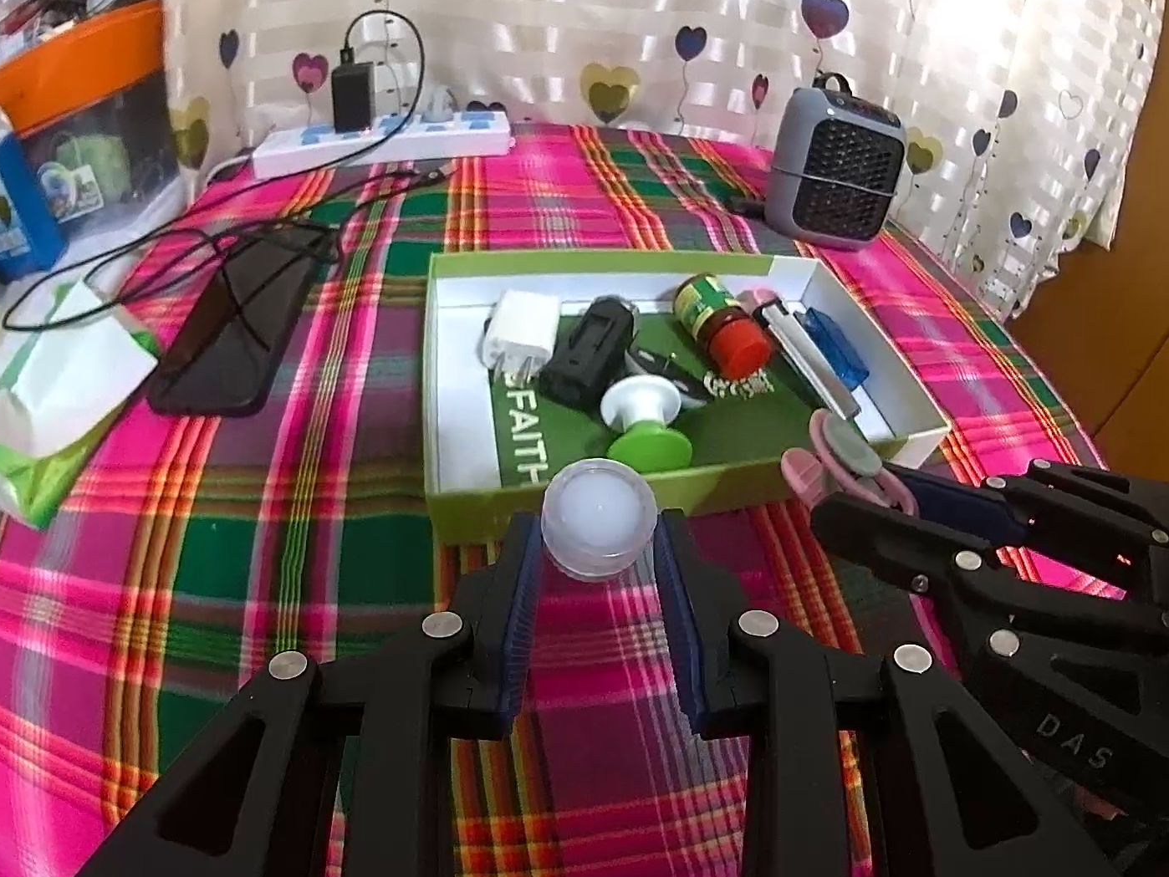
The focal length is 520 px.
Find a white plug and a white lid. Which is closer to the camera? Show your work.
White plug: at (521, 328), depth ~ 23.7 cm
White lid: at (599, 521), depth ~ 11.6 cm
Comparison: 11.6 < 23.7
Closer to the camera: white lid
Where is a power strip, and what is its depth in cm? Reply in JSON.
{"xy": [451, 141], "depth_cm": 42.1}
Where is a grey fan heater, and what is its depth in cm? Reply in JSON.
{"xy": [837, 172], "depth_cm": 34.4}
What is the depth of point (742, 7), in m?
0.45
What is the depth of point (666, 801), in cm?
12.5
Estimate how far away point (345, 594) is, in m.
0.16
